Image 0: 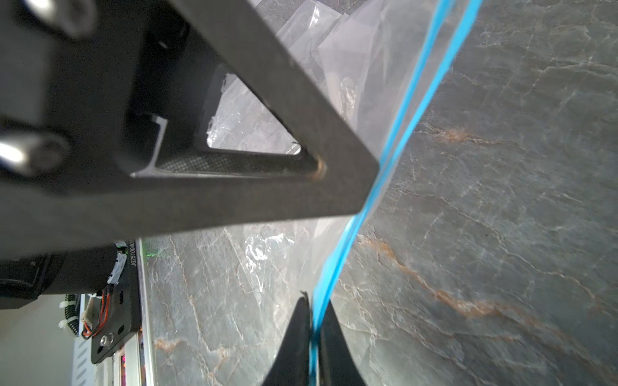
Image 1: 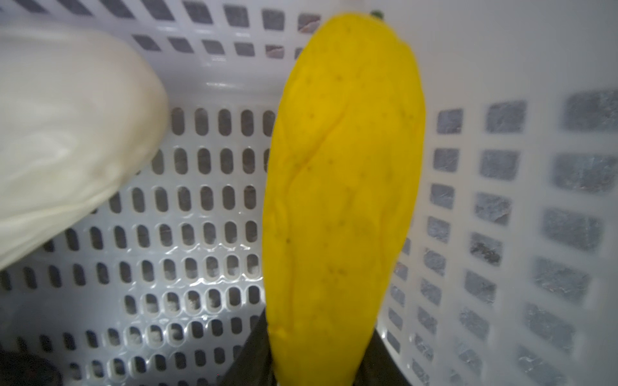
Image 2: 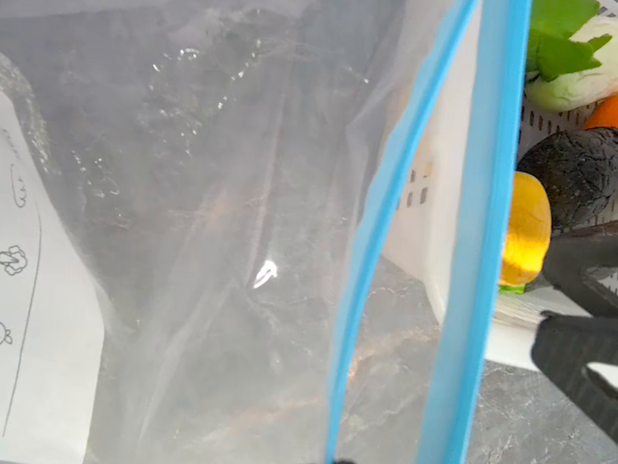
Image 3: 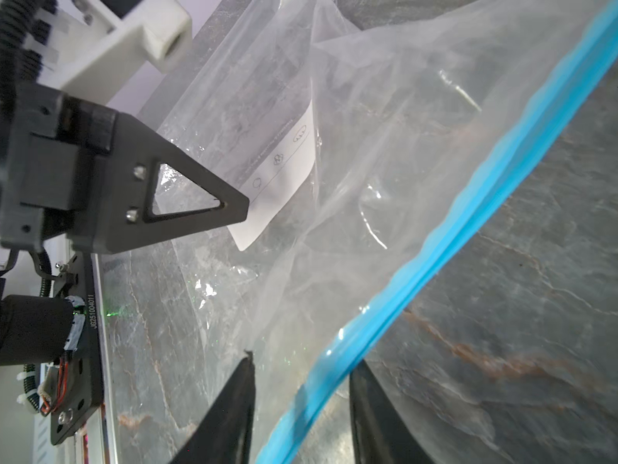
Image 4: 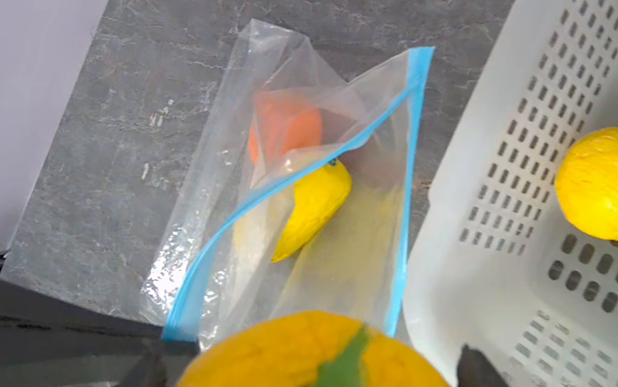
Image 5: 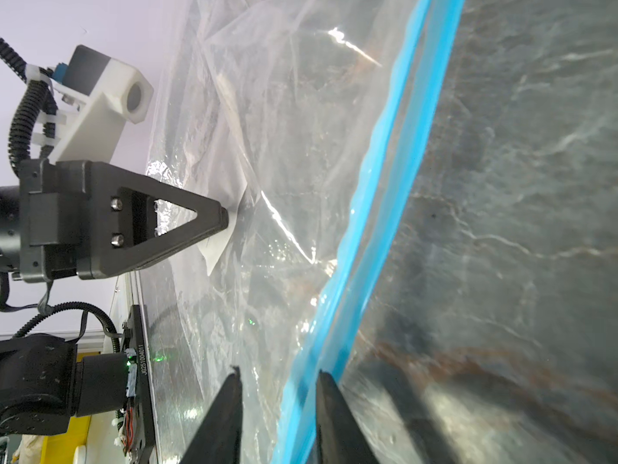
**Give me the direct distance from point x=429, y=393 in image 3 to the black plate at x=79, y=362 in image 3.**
Approximately 32.9 centimeters

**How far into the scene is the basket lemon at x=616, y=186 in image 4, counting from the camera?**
Approximately 22.5 centimeters

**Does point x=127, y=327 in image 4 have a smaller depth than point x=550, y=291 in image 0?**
No

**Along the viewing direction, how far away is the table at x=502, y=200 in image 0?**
Approximately 14.4 centimeters

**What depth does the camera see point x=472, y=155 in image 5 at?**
Approximately 9.2 centimeters

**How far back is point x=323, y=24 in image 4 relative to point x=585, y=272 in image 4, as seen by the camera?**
Approximately 9.8 centimeters

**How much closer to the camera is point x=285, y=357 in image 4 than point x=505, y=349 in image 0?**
3.3 centimeters

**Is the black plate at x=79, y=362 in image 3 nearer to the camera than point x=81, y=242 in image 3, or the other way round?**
Point x=81, y=242 in image 3

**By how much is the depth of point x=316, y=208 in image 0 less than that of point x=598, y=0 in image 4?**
15.6 centimeters

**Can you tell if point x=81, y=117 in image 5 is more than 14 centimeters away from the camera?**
Yes

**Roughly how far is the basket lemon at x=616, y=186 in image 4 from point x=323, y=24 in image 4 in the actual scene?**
Approximately 23.7 centimeters

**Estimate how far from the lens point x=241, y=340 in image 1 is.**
Approximately 12.2 centimeters

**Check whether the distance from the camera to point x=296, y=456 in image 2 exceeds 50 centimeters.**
No

